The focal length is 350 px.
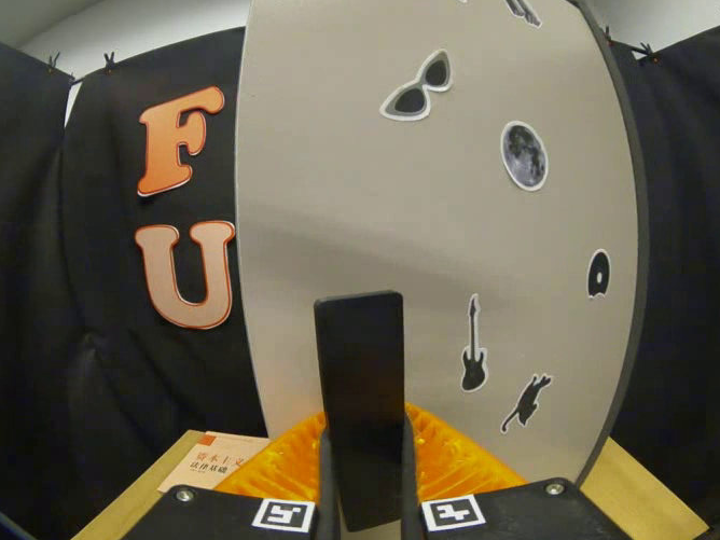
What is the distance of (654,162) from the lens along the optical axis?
0.671 metres

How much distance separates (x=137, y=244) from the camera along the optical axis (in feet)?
2.540

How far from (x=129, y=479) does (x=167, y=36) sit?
1.542 metres

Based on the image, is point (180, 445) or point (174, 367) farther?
point (174, 367)

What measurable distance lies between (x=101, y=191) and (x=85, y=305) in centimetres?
36.1

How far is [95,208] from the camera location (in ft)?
2.491

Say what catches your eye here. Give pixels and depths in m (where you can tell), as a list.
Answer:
- shoe cabinet door (362, 182)
- flat black handle (359, 388)
- paper booklet (209, 460): 0.534 m

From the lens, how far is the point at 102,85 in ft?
2.420

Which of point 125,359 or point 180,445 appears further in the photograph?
point 125,359

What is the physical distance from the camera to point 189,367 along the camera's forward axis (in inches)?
32.10

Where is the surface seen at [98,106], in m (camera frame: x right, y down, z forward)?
(-0.805, -0.564, 0.738)

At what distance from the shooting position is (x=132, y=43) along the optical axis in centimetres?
74.1

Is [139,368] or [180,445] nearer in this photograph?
[180,445]

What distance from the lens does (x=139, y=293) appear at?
0.800m

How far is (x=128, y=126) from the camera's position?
746 millimetres

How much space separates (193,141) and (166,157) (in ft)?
0.282

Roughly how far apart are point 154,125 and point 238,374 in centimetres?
76.3

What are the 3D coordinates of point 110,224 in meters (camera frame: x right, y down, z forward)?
(-0.669, -0.133, 0.769)
